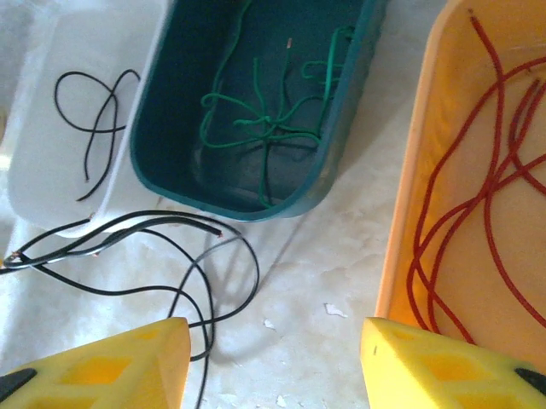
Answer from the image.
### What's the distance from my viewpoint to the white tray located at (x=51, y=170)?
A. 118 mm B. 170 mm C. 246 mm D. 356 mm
D

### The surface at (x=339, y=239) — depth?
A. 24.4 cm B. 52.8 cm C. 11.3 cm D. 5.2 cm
A

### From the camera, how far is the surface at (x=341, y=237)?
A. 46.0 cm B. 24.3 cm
B

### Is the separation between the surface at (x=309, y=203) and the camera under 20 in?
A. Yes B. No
A

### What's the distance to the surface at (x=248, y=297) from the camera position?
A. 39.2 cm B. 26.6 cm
B

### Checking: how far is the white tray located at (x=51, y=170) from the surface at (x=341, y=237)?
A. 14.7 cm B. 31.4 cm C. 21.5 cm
B

